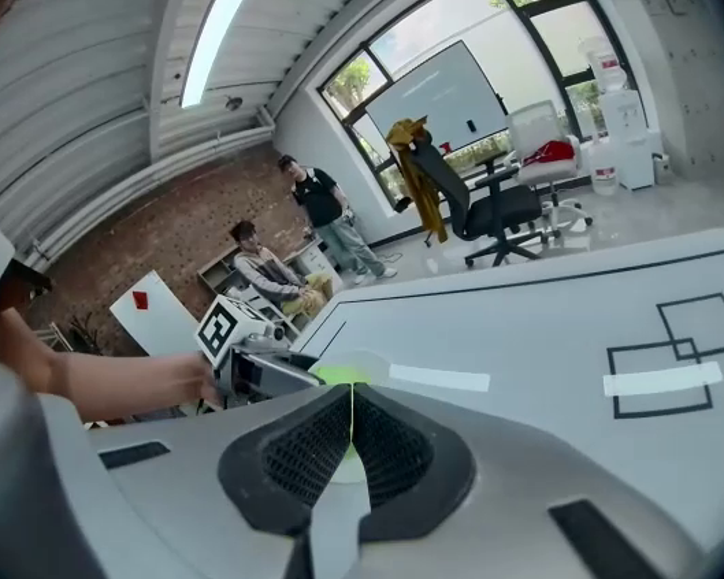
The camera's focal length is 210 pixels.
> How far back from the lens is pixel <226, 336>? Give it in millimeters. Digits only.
198
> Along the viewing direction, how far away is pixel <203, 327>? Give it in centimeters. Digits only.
21.7
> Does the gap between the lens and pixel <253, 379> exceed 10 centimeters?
yes
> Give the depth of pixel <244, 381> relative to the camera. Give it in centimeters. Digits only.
18.6
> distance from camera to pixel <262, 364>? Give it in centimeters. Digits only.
17.9
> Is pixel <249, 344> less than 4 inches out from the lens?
no
